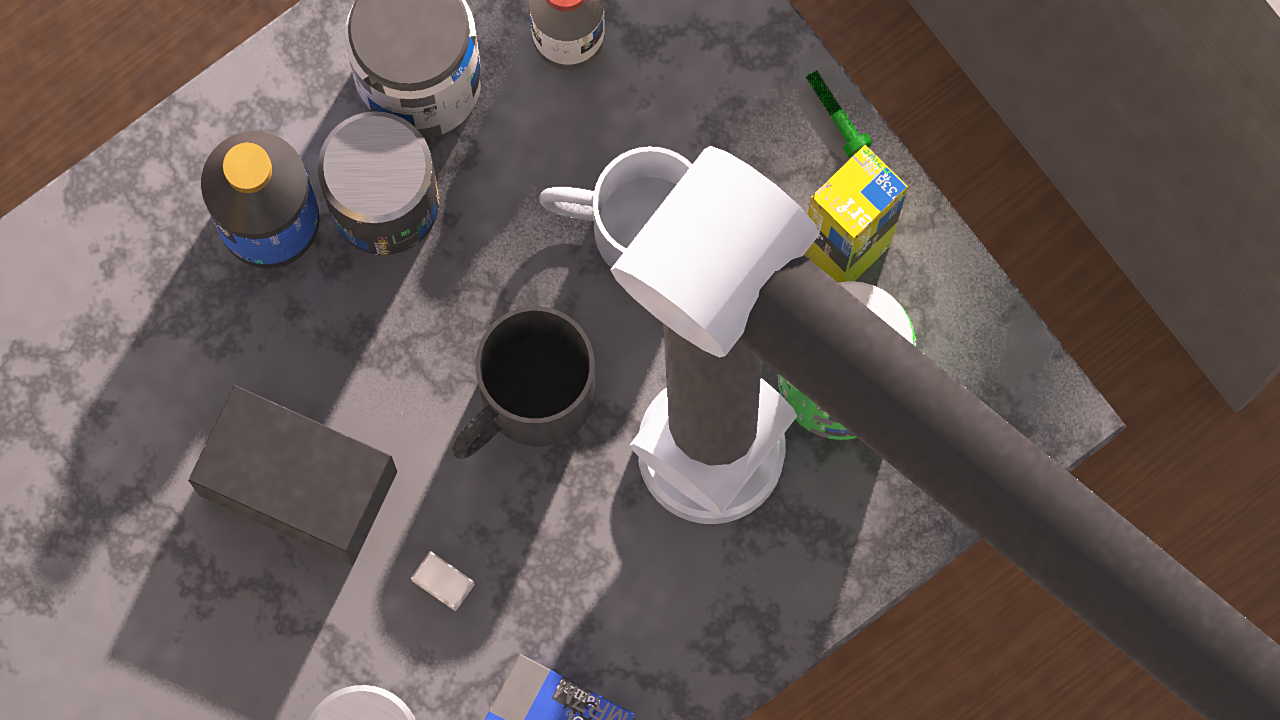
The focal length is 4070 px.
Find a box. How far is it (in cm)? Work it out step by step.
Position in the image: (293, 475)
Edges: (209, 436), (377, 513)
Size in the image = √((377 − 209)² + (513 − 436)²) = 185 px
Actual size ≈ 12.0 cm
Depth = focal length × actual size ÷ size in the image = 4070 × 12.0 ÷ 185 = 264.0 cm
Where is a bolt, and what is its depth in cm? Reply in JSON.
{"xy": [838, 115], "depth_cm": 273.3}
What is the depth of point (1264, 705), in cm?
216.3
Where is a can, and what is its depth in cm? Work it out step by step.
Position in the image: (379, 182)
Edges: (324, 197), (433, 169)
Size in the image = √((433 − 324)² + (197 − 169)²) = 113 px
Actual size ≈ 7.2 cm
Depth = focal length × actual size ÷ size in the image = 4070 × 7.2 ÷ 113 = 259.3 cm
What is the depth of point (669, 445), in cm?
258.1
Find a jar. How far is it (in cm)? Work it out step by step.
Position in the image: (415, 60)
Edges: (352, 69), (480, 69)
Size in the image = 480 − 352 = 128 px
Actual size ≈ 8.7 cm
Depth = focal length × actual size ÷ size in the image = 4070 × 8.7 ÷ 128 = 276.6 cm
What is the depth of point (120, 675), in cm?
268.0
